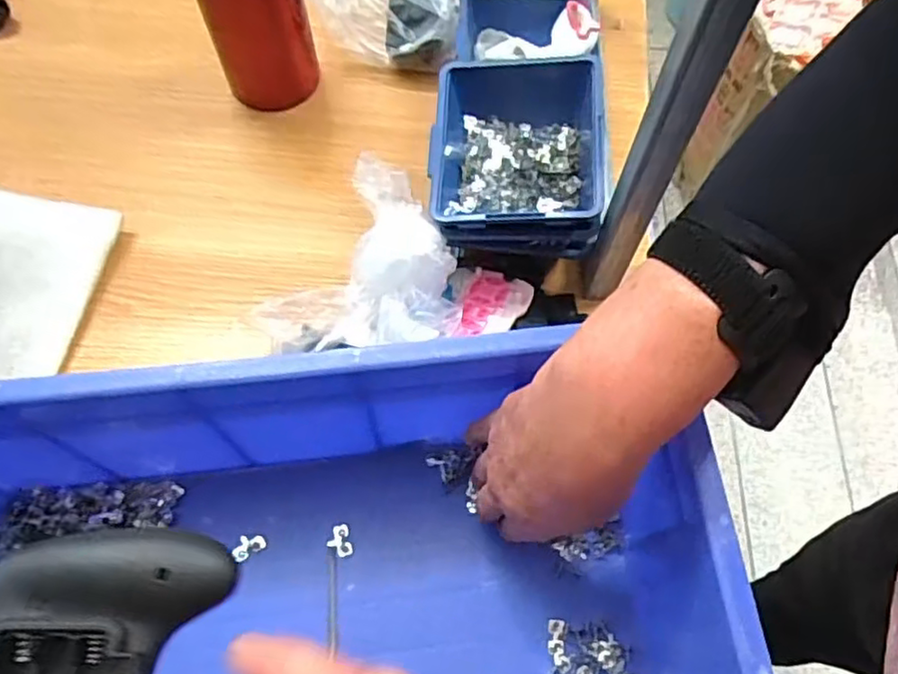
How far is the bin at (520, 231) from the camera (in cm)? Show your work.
Endpoints: (520, 63), (521, 253)
Real span ≈ 14.8 cm
Span in pixels = √((521 − 520)² + (253 − 63)²) = 190 px
Focal length ≈ 660 px
Depth = focal length × real span ÷ span in pixels = 660 × 14.8 ÷ 190 = 51.4 cm
